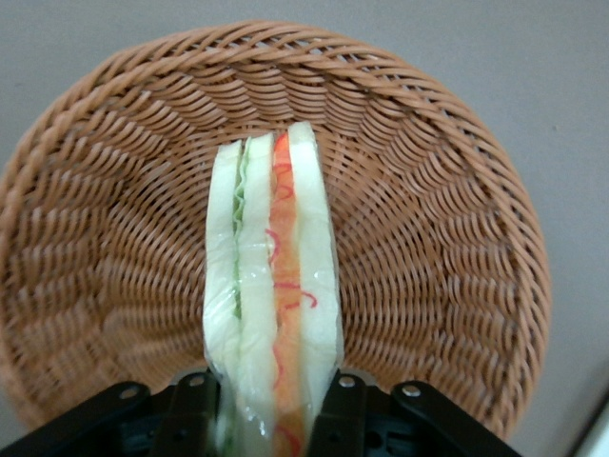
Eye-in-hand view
the sandwich @ (277, 287) vs the basket @ (428, 239) closest ... the sandwich
real distance the basket @ (428, 239) to the sandwich @ (277, 287) ... 12.5 cm
pixel (83, 291) camera depth ... 22.7 cm
estimated depth of pixel (595, 121) ... 22.2 cm
pixel (554, 230) camera distance ... 23.6 cm
camera depth of pixel (426, 245) ... 22.0 cm
pixel (30, 241) camera distance ... 19.3 cm
